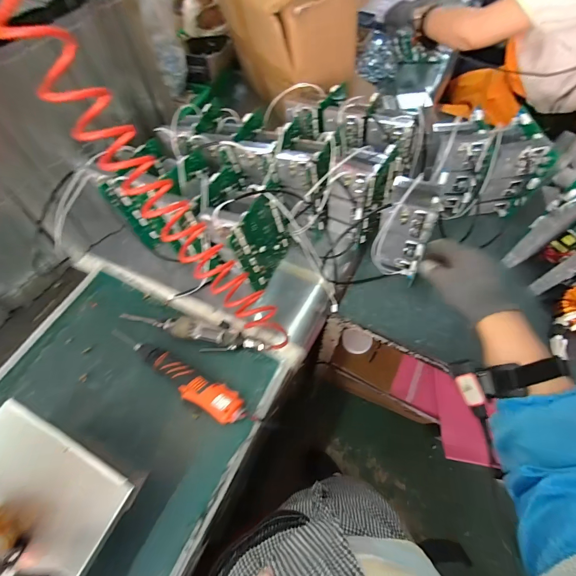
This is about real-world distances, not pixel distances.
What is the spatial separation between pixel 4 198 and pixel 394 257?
751 millimetres

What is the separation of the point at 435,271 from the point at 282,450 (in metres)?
0.918

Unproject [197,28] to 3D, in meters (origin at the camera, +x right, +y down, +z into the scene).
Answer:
(-0.320, -0.921, 1.066)

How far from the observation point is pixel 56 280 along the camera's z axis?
0.684 meters

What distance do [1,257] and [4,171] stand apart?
0.167 metres

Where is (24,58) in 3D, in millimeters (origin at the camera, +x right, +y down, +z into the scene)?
(-408, -355, 466)

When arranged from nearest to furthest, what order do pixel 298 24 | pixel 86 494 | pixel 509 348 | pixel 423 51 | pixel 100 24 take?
pixel 509 348
pixel 86 494
pixel 100 24
pixel 298 24
pixel 423 51

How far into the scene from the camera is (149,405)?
529mm

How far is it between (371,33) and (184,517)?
4.899 ft

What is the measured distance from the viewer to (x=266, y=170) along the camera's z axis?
594 mm

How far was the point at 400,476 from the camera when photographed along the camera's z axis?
1.151 metres

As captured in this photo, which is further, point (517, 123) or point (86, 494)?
point (517, 123)

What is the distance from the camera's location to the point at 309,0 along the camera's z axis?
0.599 meters

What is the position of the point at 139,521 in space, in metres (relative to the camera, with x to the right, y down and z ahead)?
(-0.234, 0.368, 0.475)

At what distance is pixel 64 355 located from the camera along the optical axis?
23.57 inches

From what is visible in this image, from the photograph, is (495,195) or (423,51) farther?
(423,51)

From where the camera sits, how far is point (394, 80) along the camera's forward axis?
99.5cm

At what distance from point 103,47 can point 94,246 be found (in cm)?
40.7

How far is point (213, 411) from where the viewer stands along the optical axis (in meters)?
0.505

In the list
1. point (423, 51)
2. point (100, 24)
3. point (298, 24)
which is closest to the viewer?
point (100, 24)

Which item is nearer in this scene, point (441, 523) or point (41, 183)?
point (41, 183)

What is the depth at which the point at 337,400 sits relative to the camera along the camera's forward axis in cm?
123.5

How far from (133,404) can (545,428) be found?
1.937 feet
